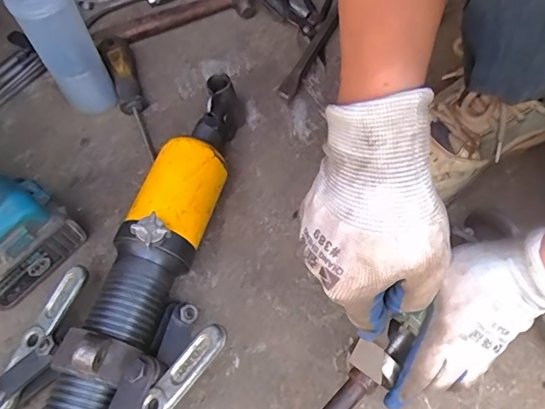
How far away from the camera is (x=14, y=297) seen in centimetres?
46.0

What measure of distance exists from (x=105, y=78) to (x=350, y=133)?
38.8 cm

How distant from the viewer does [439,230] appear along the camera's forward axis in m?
0.25

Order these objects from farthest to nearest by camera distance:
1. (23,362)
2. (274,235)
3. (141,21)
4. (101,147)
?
(141,21), (101,147), (274,235), (23,362)

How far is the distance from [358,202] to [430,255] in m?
0.05

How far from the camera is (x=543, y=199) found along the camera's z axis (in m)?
0.49

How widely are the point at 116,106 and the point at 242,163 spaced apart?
0.18 meters

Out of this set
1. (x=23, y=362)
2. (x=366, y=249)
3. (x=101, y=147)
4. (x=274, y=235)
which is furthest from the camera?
(x=101, y=147)

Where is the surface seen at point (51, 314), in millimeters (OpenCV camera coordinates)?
(-196, 100, 425)

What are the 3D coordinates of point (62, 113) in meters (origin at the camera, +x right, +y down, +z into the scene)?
(-0.247, -0.106, 0.577)

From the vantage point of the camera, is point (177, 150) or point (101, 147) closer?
point (177, 150)

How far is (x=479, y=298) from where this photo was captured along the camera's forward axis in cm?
32.5

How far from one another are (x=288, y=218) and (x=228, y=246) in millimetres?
69

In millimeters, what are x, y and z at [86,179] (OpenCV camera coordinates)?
(-203, -25, 532)

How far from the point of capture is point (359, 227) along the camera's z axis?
0.828 ft

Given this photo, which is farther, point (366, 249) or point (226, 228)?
point (226, 228)

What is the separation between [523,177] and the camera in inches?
19.64

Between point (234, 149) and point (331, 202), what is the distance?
284 mm

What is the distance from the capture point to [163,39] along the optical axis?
2.056 feet

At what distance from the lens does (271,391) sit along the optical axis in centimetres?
41.5

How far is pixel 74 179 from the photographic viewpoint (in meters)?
0.53

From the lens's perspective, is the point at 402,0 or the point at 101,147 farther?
the point at 101,147

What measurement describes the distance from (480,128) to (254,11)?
344mm
